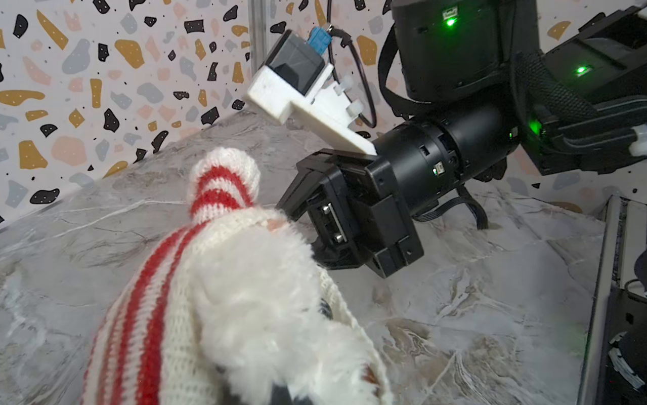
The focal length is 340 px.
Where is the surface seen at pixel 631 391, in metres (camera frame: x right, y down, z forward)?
(0.278, 0.164, 0.381)

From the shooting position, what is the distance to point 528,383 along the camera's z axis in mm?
382

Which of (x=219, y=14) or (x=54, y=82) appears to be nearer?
(x=54, y=82)

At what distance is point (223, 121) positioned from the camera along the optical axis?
0.794 metres

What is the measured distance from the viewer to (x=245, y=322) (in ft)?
0.276

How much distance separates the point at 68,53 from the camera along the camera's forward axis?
49.6 centimetres

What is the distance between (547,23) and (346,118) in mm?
531

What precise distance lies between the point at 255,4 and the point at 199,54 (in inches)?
7.41

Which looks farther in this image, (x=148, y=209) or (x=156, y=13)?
(x=156, y=13)

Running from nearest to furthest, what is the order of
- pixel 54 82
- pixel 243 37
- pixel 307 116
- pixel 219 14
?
pixel 307 116, pixel 54 82, pixel 219 14, pixel 243 37

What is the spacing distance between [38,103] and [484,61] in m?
0.620

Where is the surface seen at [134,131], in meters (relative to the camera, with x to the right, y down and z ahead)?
(-0.392, -0.136, 0.641)

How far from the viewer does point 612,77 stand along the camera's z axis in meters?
0.228

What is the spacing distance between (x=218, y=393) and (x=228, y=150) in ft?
0.323

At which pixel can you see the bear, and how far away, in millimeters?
(266, 319), 87 millimeters

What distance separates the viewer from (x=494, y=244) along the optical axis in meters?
0.537

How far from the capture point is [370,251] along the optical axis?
8.94 inches

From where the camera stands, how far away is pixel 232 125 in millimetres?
776
